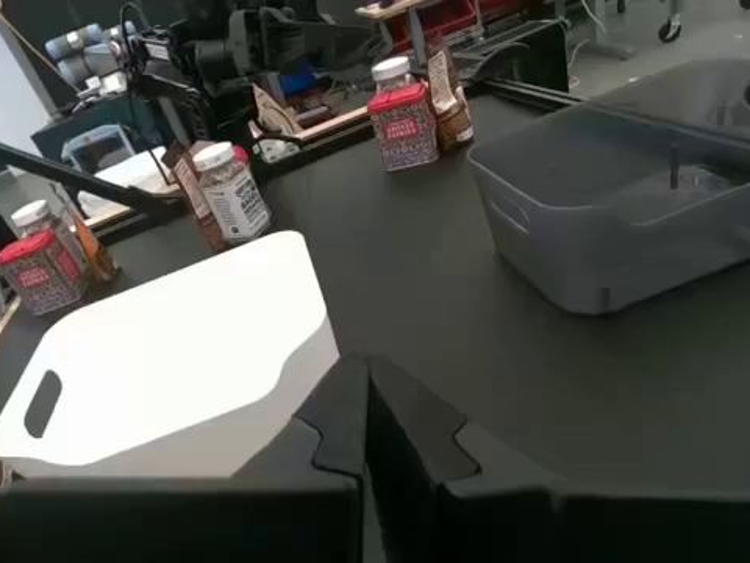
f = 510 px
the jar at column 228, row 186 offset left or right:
Left by 105 mm
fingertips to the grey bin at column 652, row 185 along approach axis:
311 mm
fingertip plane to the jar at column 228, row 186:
427 mm
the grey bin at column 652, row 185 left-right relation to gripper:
Right
